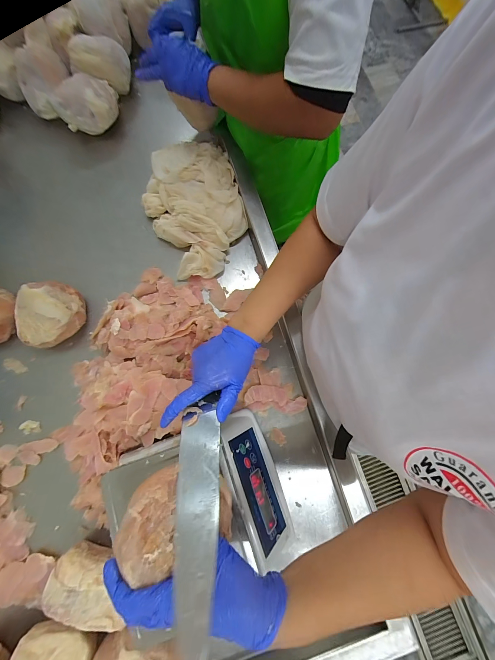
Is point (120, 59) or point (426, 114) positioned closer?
point (426, 114)

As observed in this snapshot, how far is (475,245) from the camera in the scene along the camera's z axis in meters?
0.164

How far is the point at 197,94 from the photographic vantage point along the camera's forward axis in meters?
0.494

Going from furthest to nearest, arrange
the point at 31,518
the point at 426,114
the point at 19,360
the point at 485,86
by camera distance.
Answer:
the point at 19,360, the point at 31,518, the point at 426,114, the point at 485,86

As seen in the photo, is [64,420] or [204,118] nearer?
[64,420]

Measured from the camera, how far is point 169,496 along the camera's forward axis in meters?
0.278

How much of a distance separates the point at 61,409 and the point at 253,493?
414 millimetres

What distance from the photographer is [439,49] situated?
0.573ft

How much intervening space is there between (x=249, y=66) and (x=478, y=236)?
677 millimetres

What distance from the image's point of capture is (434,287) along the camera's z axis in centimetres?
18.8

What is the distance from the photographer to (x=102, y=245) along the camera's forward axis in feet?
1.958

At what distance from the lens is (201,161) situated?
587 mm

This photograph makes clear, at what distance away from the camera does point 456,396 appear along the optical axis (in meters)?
0.188

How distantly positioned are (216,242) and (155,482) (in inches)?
17.90

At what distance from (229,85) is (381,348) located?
0.507 metres

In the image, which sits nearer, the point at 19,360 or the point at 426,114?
the point at 426,114

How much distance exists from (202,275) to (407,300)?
43.7 centimetres

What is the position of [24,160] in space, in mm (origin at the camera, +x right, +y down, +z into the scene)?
(-572, -436, 677)

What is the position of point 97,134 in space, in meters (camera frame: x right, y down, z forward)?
(-0.394, -0.511, 0.691)

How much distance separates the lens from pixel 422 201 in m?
0.194

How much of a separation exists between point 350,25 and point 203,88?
0.261 m

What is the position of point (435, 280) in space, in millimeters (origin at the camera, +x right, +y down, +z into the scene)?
(133, -35, 187)

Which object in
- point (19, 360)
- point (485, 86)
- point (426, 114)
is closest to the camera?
point (485, 86)
